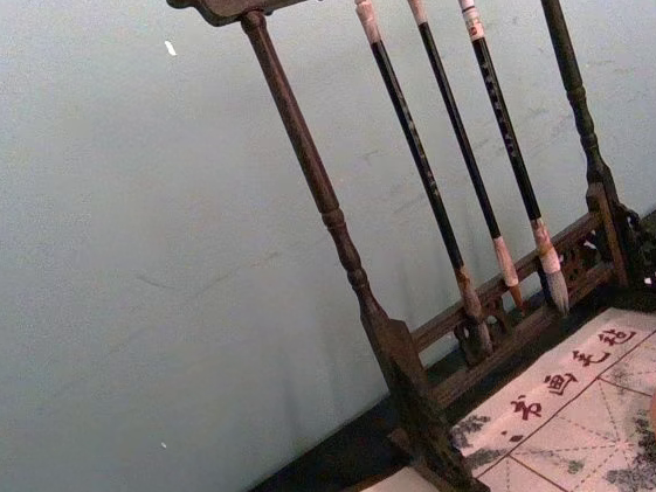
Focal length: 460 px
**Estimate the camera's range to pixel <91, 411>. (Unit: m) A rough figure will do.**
The camera is 0.35 meters from pixel <91, 411>.

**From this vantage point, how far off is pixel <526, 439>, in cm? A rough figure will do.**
28 centimeters.

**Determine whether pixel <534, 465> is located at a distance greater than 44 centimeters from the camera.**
No.

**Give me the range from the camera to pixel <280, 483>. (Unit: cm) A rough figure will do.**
Somewhere near 33 centimeters.

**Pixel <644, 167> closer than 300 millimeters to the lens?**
No.

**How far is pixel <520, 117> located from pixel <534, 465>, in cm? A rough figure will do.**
About 32 centimeters, straight-line.

